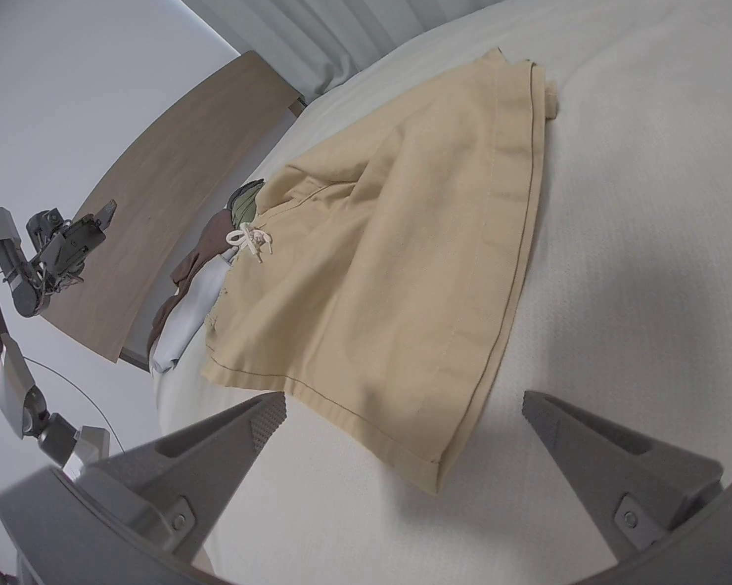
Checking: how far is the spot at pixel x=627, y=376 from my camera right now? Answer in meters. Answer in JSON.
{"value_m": 0.061}

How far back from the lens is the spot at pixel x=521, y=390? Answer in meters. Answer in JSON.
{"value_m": 0.088}

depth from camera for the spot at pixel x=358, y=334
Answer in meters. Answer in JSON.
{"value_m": 0.140}

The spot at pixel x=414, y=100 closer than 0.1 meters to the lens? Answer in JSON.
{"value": false}

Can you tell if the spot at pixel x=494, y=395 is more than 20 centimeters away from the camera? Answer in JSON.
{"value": false}

